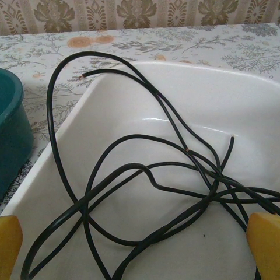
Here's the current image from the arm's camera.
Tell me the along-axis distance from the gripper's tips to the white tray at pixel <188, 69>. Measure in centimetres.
13.6
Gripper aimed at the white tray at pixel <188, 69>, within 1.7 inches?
No
